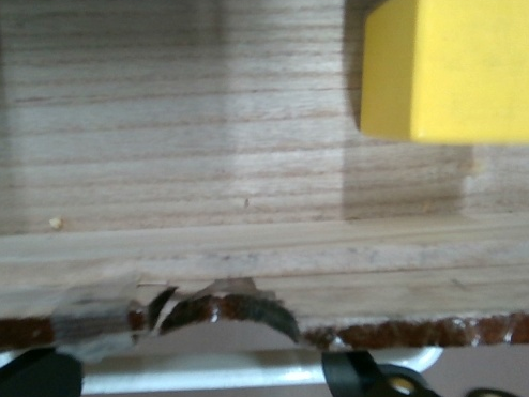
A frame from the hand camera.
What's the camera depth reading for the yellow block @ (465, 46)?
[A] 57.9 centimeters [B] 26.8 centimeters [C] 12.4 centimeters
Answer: C
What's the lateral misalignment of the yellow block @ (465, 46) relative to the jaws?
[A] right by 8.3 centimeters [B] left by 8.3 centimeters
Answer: A
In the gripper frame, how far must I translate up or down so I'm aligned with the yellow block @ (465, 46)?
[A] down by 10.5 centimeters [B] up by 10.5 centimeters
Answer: B
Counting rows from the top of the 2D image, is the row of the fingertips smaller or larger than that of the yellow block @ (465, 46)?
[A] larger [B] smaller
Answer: A
